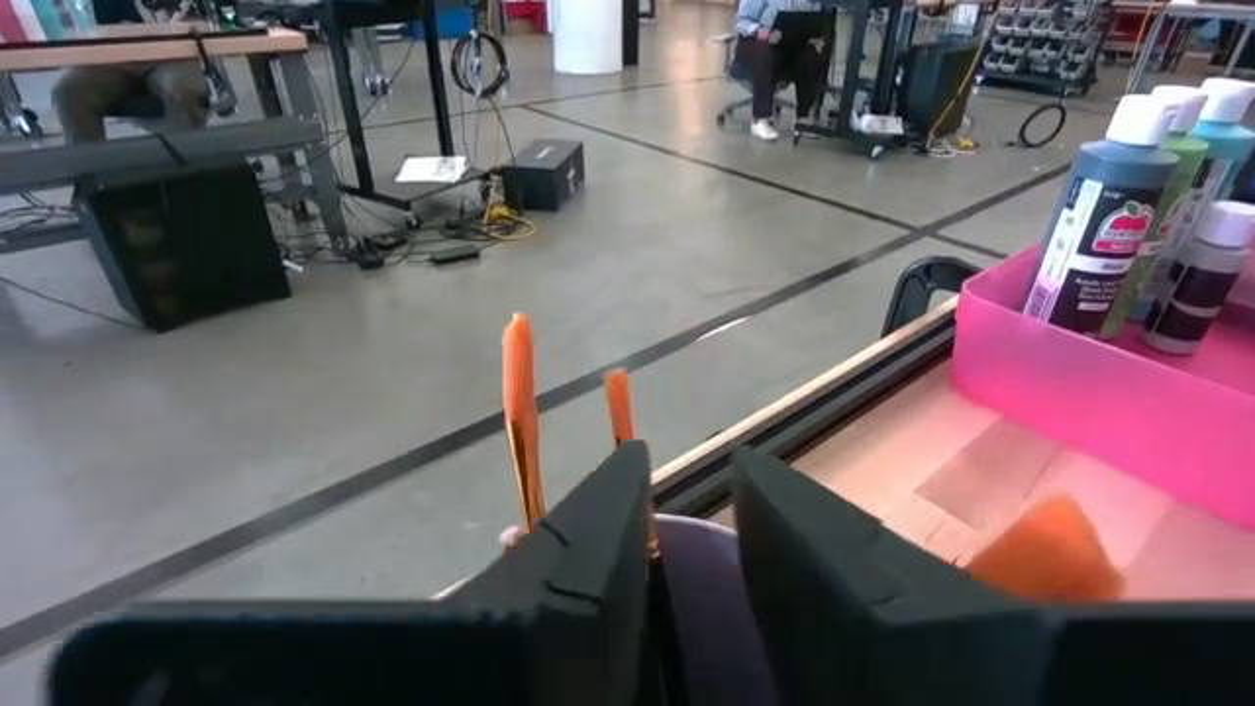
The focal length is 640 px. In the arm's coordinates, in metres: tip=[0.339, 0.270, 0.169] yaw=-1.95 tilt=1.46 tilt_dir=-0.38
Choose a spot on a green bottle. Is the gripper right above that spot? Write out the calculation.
Green bottle: pixel (1183, 99)
Going straight down, the gripper lands at: (674, 677)
Offset right in the picture ≈ 0.314 m
Offset up in the picture ≈ 0.315 m
Picture right, in the arm's axes = (cos(yaw), sin(yaw)) = (cos(-1.95), sin(-1.95)) = (-0.370, -0.929)
Picture up, in the arm's axes = (-sin(yaw), cos(yaw)) = (0.929, -0.370)
Move = offset right × picture right + offset up × picture up = 0.314 × (-0.370, -0.929) + 0.315 × (0.929, -0.370) = (0.176, -0.408) m
New position = tip + move = (0.339, 0.270) + (0.176, -0.408) = (0.515, -0.138) m
Length of the move = √(0.176² + (-0.408)²) = 0.444 m
Lined up (within 0.02 m)? 0.444 ≥ 0.02, so no
